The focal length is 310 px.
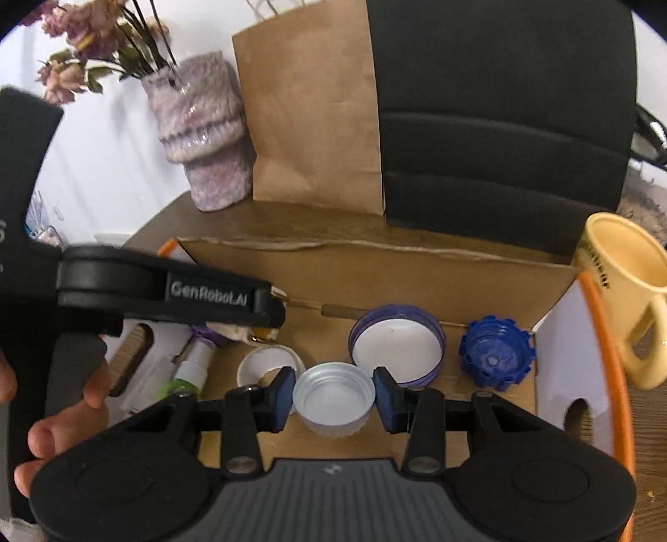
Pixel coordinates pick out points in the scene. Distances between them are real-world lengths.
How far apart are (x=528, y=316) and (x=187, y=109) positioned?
438 millimetres

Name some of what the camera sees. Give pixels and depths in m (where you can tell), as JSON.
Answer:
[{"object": "silver metal lid", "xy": [334, 396], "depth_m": 0.138}, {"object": "purple-rimmed white lid", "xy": [396, 346], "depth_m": 0.215}, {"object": "yellow mug", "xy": [625, 292]}, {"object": "box floor", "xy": [381, 445], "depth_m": 0.171}, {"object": "blue toothed cap", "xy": [496, 355], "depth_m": 0.181}, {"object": "spray bottle", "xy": [192, 371], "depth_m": 0.202}]

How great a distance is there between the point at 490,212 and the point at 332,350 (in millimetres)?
207

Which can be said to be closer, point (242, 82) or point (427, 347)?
point (427, 347)

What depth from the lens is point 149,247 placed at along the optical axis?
40.3cm

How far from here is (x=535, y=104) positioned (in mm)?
182

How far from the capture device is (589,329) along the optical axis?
0.133 metres

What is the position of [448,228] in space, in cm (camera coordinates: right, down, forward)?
(12.0, -7.7, 30.8)

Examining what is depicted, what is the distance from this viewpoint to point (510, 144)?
8.63 inches

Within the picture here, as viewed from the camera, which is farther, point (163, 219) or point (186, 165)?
point (163, 219)

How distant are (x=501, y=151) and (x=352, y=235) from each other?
0.180 m

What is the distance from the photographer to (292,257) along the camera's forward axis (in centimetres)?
22.8

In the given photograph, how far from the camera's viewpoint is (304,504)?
0.147ft

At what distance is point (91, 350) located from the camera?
10.5 centimetres

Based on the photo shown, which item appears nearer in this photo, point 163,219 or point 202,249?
point 202,249

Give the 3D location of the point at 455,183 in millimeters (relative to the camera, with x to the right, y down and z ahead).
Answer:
(117, -114, 272)

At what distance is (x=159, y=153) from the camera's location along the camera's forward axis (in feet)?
1.758

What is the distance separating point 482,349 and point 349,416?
0.110 meters
